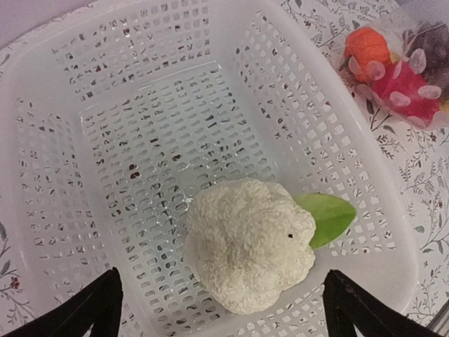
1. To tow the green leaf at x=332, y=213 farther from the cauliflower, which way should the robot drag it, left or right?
Right
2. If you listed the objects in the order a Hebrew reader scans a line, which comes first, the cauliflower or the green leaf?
The green leaf
